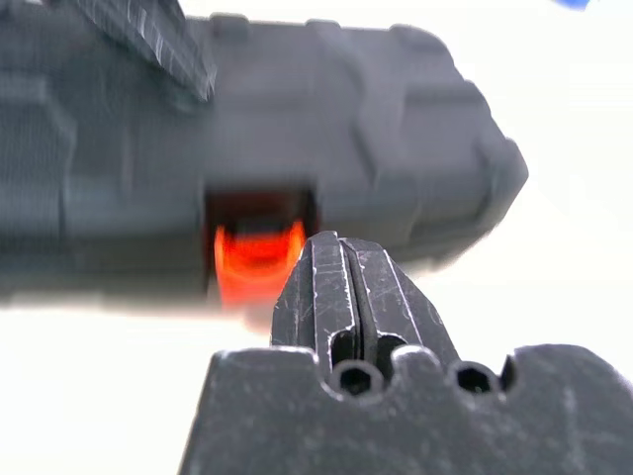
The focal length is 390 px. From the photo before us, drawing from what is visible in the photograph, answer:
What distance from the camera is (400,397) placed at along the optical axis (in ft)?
0.155

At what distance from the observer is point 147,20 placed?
138 mm

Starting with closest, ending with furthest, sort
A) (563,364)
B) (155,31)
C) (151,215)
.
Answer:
(563,364)
(151,215)
(155,31)

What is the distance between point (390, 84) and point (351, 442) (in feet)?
0.547

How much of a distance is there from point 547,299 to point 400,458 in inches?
7.12

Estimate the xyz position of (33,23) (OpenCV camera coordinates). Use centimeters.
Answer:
(-11.5, -8.7, 16.0)

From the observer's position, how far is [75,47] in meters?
0.156

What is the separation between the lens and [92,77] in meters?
0.147

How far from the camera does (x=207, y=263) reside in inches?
5.53

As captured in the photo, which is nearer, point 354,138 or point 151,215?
point 151,215

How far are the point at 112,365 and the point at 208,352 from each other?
0.034 meters

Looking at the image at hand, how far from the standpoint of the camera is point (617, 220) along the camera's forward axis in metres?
0.230

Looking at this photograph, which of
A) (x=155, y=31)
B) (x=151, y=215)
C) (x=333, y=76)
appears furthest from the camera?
(x=333, y=76)

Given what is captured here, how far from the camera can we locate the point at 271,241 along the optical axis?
0.445ft

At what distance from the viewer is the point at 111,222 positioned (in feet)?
0.376

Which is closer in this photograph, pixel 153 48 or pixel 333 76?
pixel 153 48

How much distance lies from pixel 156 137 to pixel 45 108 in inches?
1.56

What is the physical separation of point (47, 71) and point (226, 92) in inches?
2.57

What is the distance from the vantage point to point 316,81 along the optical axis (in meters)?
0.172

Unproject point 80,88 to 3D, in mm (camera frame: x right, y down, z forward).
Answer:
(-85, -53, 142)

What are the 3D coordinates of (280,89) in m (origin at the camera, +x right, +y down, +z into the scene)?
(-0.014, -0.061, 0.164)

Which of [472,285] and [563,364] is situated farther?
[472,285]

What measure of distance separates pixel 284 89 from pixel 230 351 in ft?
0.447
